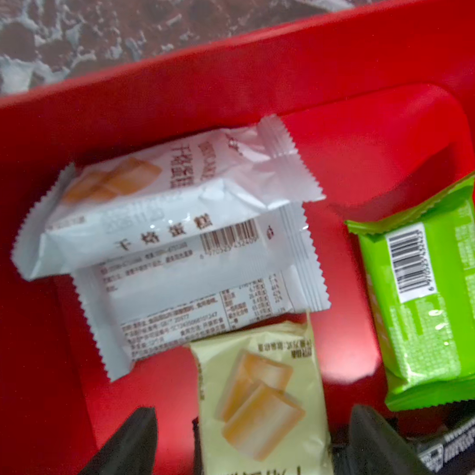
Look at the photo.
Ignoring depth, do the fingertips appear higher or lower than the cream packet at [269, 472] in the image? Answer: higher
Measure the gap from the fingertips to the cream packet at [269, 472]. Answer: approximately 2 cm
